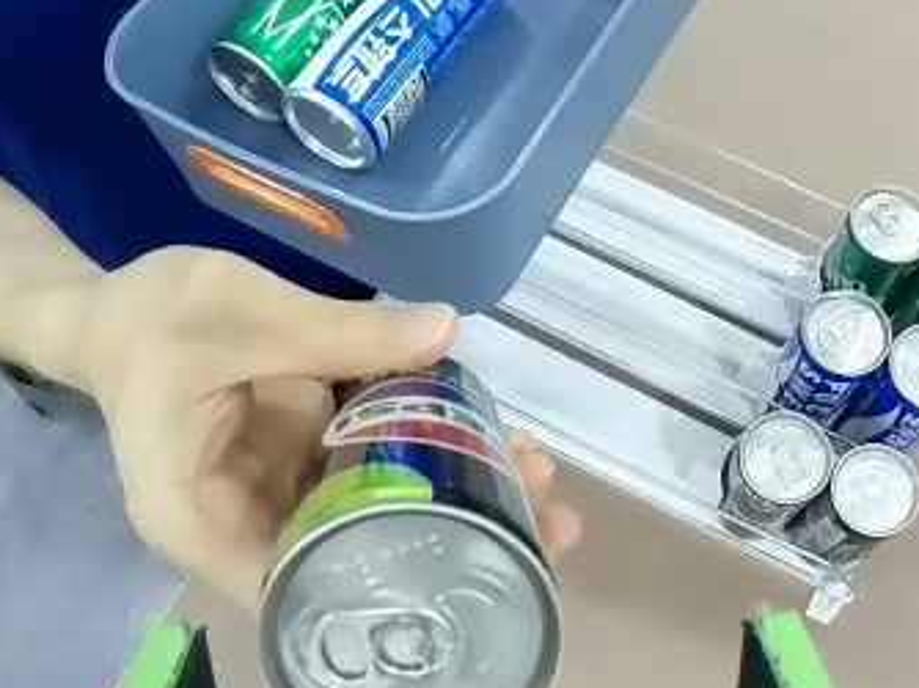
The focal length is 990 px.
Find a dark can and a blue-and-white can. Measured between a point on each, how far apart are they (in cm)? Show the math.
Dark can: pixel (411, 617), depth ≈ 17.7 cm
Blue-and-white can: pixel (361, 86), depth ≈ 42.2 cm
Gap in the image plane ≈ 16.4 cm
Depth gap = 42.2 - 17.7 = 24.5 cm
Straight-line distance = √(gap in the image plane² + depth gap²) = √(16.4² + 24.5²) = 29.5 cm
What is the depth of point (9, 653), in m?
1.486
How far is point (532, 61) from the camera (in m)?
0.491
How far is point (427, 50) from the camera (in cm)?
44.4
